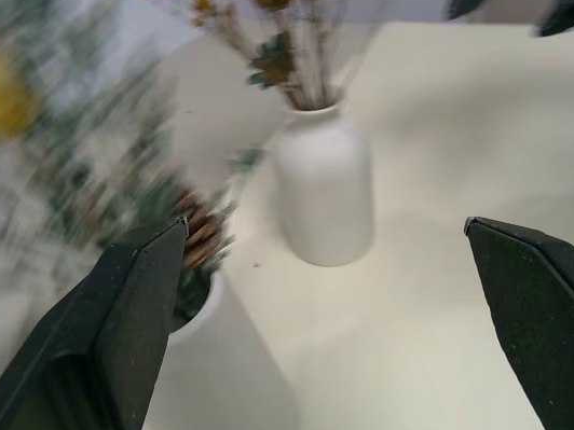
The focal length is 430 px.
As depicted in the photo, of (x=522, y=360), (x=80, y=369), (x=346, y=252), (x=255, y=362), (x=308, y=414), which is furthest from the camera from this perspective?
(x=346, y=252)

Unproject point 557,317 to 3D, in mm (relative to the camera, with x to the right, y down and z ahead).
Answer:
(45, 17, 71)

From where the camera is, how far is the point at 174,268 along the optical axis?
0.308ft

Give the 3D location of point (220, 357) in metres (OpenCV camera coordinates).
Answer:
(-0.028, 0.061, 0.182)

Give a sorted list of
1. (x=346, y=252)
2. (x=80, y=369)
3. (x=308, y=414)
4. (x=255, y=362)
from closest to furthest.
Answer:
(x=80, y=369)
(x=255, y=362)
(x=308, y=414)
(x=346, y=252)

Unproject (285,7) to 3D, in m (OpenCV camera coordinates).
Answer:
(-0.001, -0.125, 0.250)

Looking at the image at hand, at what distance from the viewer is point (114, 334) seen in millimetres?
64

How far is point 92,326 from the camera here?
0.06 m

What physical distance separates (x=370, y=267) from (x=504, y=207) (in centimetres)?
13.0

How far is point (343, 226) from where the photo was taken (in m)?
0.33

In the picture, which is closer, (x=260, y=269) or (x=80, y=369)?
(x=80, y=369)

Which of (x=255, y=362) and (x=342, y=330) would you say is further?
(x=342, y=330)

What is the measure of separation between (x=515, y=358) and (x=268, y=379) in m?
0.16

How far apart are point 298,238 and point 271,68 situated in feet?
0.45

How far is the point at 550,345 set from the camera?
0.241 feet

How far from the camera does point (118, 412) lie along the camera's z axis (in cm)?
6.6

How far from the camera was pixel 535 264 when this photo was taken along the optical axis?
0.252 ft

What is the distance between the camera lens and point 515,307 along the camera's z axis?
8.5cm

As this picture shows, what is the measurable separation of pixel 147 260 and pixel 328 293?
0.27 m

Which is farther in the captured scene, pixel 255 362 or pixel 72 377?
pixel 255 362

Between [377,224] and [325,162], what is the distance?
0.11 meters

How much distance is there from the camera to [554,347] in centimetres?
7.3

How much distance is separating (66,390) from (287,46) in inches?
9.71
